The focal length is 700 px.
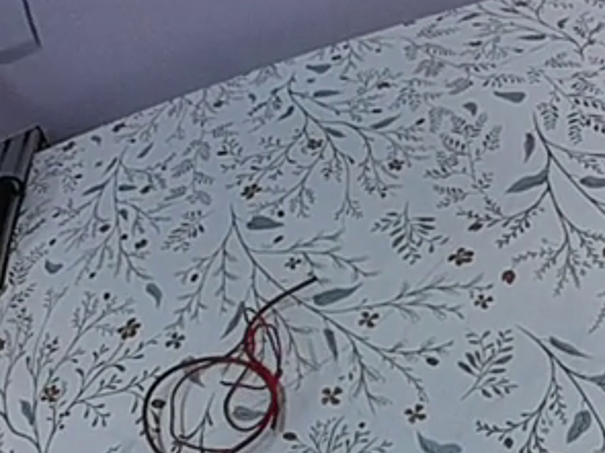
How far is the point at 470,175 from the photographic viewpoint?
21.13 inches

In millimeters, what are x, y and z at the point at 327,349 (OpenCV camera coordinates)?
(15, 79, 444)

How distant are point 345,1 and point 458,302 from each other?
499mm

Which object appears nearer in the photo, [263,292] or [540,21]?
[263,292]

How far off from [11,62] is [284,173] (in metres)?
0.417

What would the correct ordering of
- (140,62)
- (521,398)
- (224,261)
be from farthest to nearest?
(140,62) → (224,261) → (521,398)

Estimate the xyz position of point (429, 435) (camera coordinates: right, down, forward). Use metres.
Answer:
(0.069, 0.117, 0.374)

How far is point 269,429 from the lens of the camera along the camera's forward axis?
1.339ft

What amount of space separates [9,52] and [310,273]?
520 mm

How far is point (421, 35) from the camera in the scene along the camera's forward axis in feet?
2.445

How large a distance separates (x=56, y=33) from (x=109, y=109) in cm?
12.0

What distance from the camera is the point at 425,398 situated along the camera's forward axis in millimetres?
394

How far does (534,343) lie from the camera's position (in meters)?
0.400

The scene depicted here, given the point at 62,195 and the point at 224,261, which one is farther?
the point at 62,195

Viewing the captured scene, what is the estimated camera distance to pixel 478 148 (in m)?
0.560

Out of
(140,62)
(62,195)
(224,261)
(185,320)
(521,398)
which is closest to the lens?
(521,398)

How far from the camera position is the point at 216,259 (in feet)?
1.793

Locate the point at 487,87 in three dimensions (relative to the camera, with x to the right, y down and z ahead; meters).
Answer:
(0.171, -0.132, 0.631)

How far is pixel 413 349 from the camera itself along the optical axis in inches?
16.68

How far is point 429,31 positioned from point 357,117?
0.575ft

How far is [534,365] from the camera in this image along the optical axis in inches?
15.25

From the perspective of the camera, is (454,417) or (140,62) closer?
(454,417)

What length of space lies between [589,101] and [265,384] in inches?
14.56
